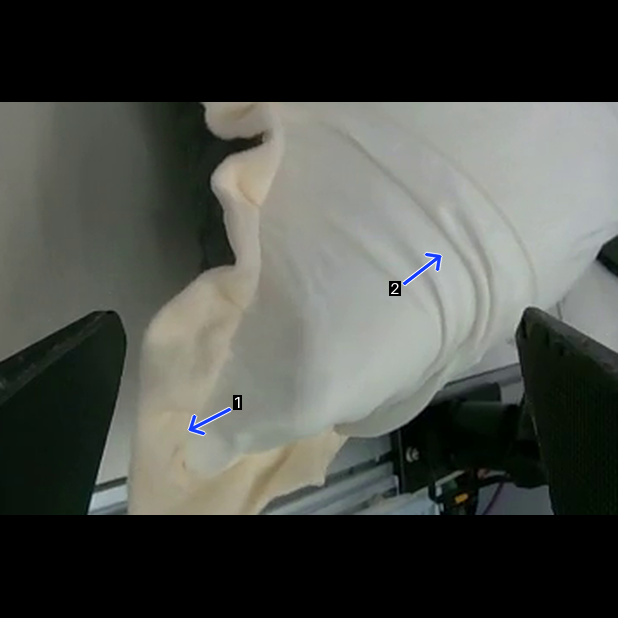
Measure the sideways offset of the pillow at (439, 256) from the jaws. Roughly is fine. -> 2 inches to the right
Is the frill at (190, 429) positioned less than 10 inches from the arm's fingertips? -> yes
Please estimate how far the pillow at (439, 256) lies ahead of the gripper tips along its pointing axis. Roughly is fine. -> approximately 4 inches
